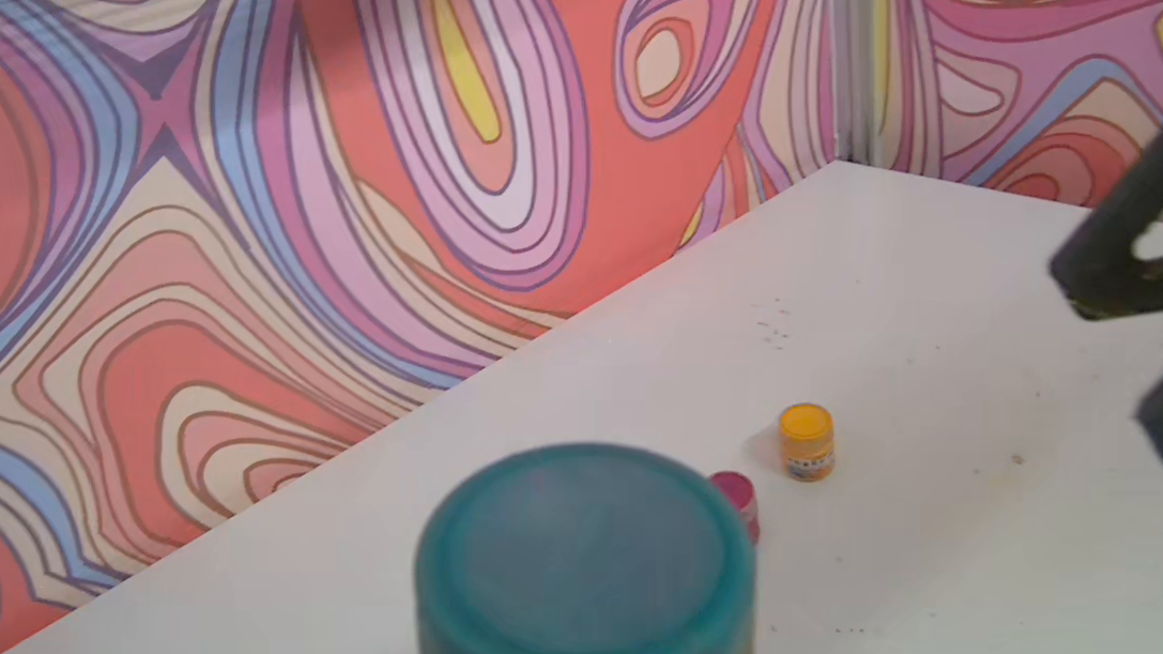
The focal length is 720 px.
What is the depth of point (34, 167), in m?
0.453
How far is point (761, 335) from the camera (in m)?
0.601
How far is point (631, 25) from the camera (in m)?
0.675
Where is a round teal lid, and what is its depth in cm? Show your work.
Pixel: (581, 566)
Endpoints: (419, 620), (749, 620)
Size in the image = 749 - 419 = 330 px
Physical size ~ 2.9 cm
Distance = focal length * physical size / size in the image = 720 * 2.9 / 330 = 6.3 cm
